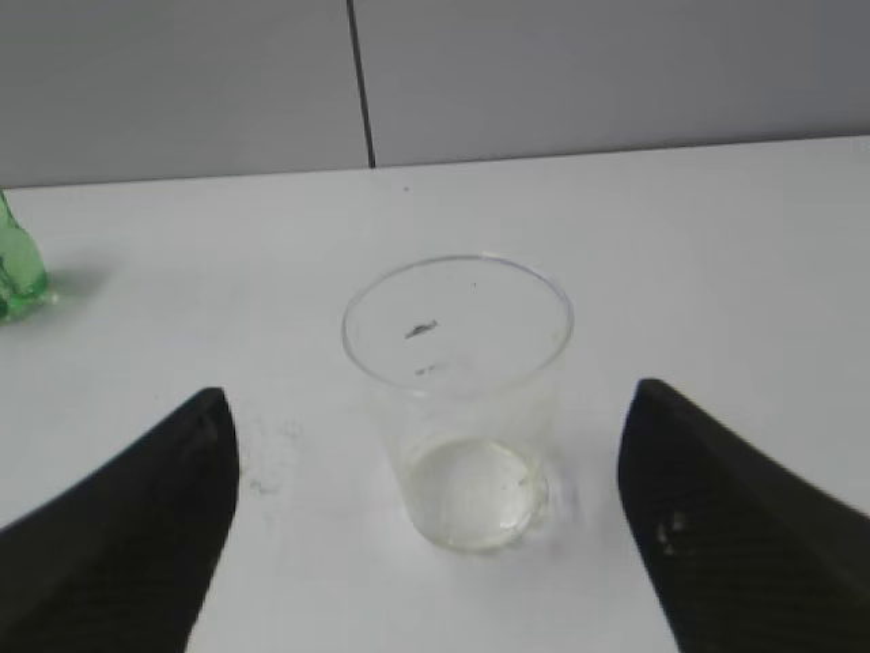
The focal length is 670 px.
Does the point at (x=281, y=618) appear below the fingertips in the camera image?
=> Yes
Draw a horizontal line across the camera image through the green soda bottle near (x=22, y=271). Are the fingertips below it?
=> Yes
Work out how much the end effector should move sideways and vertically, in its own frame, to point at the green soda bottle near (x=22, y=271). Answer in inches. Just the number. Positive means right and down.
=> -9.0, 2.8
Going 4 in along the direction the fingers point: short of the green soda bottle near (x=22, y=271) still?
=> Yes
